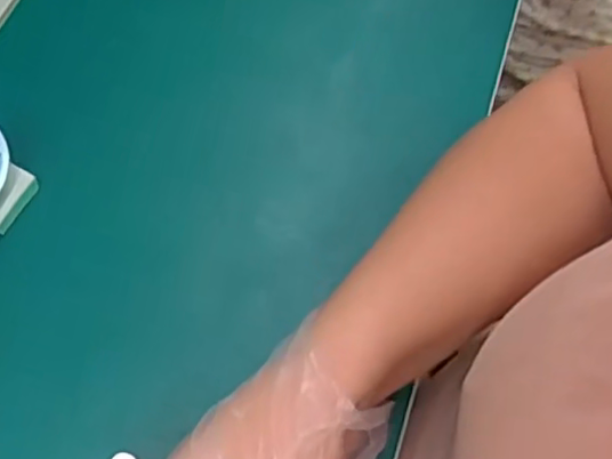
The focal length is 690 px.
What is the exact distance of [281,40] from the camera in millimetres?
898

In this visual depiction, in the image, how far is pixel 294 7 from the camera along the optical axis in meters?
0.865

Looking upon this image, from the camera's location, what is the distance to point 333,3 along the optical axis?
34.38 inches

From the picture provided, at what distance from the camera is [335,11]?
89.4 centimetres
